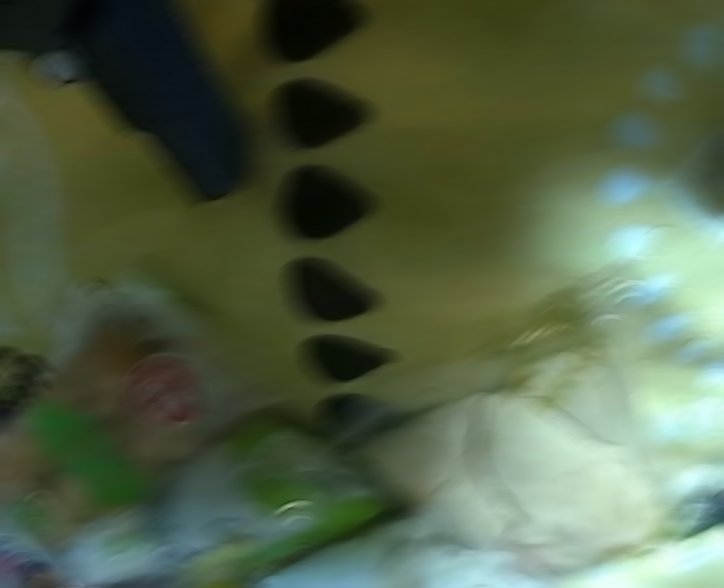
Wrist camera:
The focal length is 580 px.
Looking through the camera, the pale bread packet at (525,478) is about 0.114 m away.
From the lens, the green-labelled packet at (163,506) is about 0.119 m away.
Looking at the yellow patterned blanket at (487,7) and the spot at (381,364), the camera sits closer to the yellow patterned blanket at (487,7).
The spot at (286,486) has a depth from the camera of 0.115 m.
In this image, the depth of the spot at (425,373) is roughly 0.116 m.
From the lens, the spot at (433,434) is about 0.118 m away.
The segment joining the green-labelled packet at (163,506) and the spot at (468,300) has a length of 0.081 m.
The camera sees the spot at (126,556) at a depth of 0.122 m.
